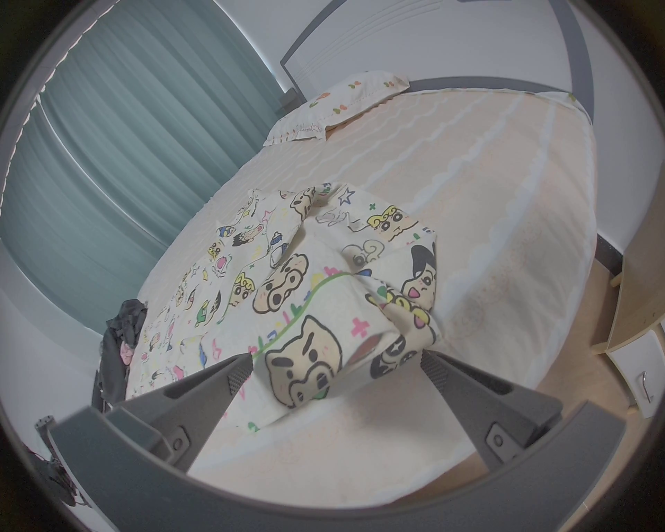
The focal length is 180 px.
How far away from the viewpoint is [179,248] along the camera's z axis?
67.7cm

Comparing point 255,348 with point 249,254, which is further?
point 249,254

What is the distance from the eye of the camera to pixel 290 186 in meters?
0.325

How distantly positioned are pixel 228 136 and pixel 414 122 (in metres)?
1.503

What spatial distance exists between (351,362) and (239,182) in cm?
86.2

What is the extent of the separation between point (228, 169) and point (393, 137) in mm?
1496

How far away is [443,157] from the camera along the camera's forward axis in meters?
0.171

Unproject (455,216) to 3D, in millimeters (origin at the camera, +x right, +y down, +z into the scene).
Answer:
(100, -40, 125)

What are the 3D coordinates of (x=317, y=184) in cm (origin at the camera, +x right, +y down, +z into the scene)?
(-2.4, -13.1, 27.2)

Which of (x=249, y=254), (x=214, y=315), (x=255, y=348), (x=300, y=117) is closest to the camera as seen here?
(x=255, y=348)

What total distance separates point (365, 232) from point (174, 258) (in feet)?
2.922

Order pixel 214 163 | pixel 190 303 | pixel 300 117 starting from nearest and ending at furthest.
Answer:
1. pixel 190 303
2. pixel 300 117
3. pixel 214 163

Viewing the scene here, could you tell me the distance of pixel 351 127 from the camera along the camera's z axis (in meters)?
0.394

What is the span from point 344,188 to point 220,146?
1.536 meters

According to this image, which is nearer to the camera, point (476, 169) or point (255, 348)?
point (255, 348)

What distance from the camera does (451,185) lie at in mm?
144

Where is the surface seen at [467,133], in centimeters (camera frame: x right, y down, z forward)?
(18.9, -18.7, 17.7)

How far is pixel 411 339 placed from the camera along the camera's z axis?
8.1cm

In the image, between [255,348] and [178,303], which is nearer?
[255,348]

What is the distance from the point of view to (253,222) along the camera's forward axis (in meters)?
0.306

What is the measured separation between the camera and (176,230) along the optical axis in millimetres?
1224

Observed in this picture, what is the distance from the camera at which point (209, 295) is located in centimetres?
24.4

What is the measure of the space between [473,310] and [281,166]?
0.537 meters
